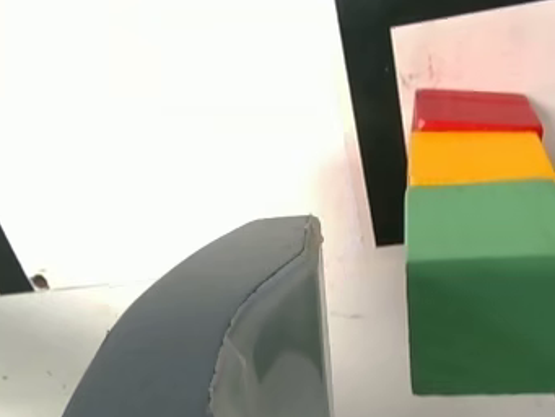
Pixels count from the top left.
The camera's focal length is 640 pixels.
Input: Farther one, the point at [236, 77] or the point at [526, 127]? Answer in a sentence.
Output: Ranking the point at [236, 77] and the point at [526, 127] by depth, the farther comes out as the point at [236, 77].
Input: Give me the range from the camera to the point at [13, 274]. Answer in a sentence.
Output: Relative to the camera, the point at [13, 274] sits at a depth of 0.313 metres.
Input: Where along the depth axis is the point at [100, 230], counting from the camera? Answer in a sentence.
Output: The camera is separated from the point at [100, 230] by 0.293 metres.
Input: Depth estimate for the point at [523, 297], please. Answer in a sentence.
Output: The point at [523, 297] sits 0.141 metres from the camera.
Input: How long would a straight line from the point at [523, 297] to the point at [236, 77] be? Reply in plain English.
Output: Straight-line distance, the point at [523, 297] to the point at [236, 77]: 0.149 metres.
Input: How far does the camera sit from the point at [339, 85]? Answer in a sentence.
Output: The estimated depth of the point at [339, 85] from the camera is 0.246 metres.
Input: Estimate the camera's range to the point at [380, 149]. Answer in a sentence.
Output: By my estimate, the point at [380, 149] is 0.254 metres from the camera.
